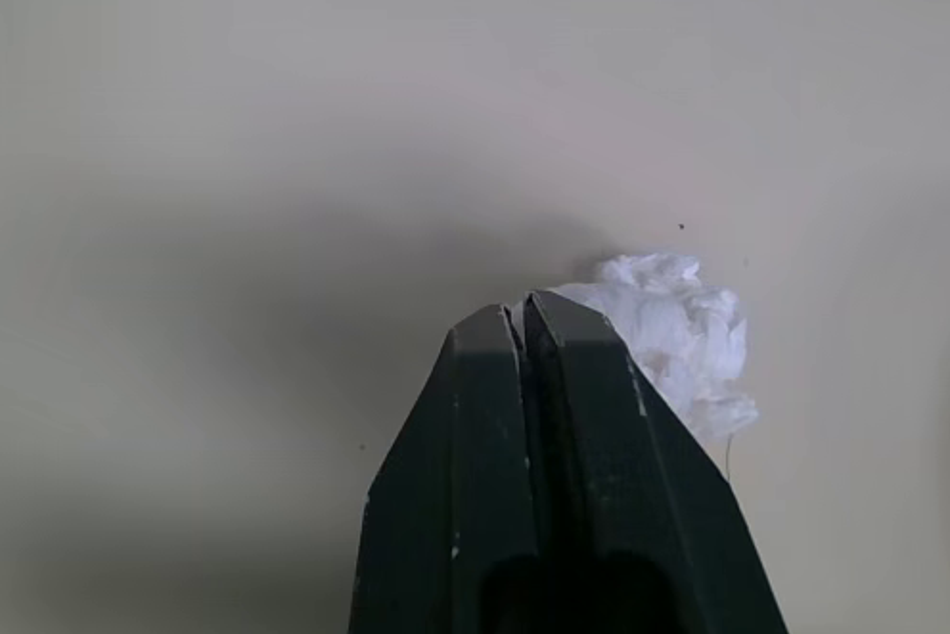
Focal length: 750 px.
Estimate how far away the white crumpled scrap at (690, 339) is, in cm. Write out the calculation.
True size ≈ 3.4 cm
Edge pixels: (611, 257), (760, 412)
Size in the image = √((760 - 611)² + (412 - 257)²) = 215 px
Depth = focal length · true size / size in the image = 750 · 3.4 / 215 = 11.9 cm
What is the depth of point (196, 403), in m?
0.10
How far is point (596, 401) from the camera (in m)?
0.07
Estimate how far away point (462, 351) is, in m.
0.08
